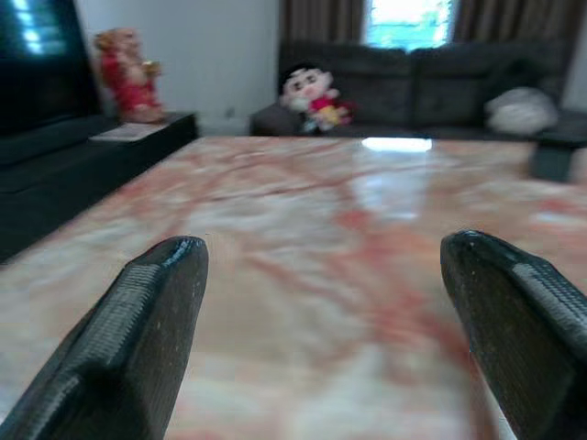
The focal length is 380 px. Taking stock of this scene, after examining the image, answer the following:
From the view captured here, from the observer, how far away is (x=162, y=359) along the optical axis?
69mm

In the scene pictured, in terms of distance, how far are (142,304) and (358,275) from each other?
0.31m

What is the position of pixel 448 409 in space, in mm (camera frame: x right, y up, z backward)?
(93, -119, -230)

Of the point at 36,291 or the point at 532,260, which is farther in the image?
the point at 36,291

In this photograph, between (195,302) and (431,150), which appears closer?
(195,302)

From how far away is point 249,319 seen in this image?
1.000 ft

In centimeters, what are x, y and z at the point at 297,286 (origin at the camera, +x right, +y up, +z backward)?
(-0.1, -6.4, -34.5)

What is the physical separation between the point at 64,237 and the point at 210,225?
0.17 metres

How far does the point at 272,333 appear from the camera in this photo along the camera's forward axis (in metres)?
0.29

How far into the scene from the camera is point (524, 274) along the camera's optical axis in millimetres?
72

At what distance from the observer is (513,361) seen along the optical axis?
7.2 centimetres

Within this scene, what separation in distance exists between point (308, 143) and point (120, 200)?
416mm

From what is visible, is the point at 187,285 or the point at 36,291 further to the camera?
the point at 36,291

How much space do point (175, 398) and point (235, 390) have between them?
0.595 ft

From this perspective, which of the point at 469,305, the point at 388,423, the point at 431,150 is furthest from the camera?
the point at 431,150

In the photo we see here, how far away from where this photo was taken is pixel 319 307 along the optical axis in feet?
1.04

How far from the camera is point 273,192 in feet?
1.81

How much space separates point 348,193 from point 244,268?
0.746 ft

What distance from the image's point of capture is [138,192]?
1.848ft

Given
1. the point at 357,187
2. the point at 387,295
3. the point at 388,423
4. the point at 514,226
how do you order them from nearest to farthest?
the point at 388,423, the point at 387,295, the point at 514,226, the point at 357,187

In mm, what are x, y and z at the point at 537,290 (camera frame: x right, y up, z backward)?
(44, -13, -68)

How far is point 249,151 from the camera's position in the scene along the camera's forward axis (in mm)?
771

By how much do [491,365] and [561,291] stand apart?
24 millimetres
